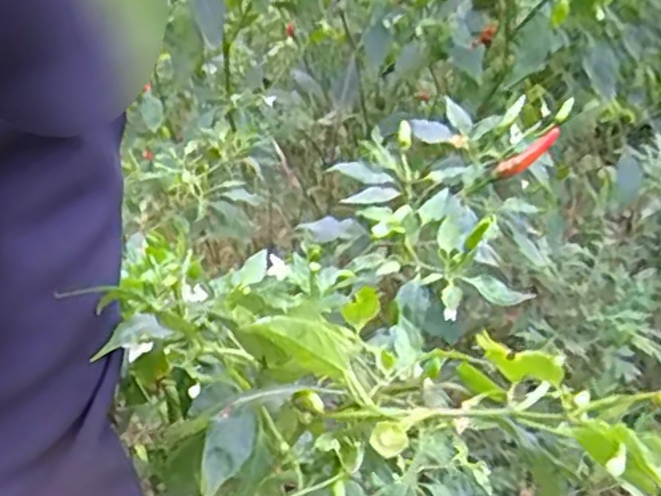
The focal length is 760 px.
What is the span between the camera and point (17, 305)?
0.939 feet

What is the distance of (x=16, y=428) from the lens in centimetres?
29.3

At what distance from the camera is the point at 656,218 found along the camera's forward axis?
1.22 metres

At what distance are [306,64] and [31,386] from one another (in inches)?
20.94

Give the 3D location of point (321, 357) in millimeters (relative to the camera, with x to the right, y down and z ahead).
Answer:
(-3, 27, 185)

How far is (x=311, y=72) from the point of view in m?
0.76

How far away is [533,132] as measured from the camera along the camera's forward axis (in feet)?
1.78

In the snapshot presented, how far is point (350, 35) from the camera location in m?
0.73

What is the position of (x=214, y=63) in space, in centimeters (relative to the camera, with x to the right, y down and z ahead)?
(-10.3, -15.6, 66.5)

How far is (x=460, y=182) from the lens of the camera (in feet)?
1.68

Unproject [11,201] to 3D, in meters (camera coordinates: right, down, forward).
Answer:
(-0.120, -0.017, 0.275)

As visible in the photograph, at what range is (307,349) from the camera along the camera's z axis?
186mm

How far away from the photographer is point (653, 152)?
119.9cm
